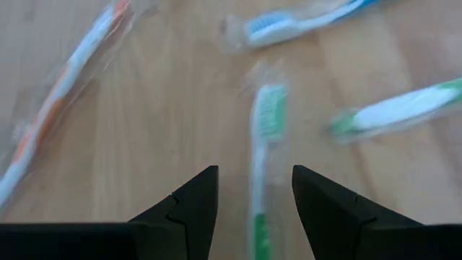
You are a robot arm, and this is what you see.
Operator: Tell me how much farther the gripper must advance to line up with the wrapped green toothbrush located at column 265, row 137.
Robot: Roughly 17 mm ahead of the tips.
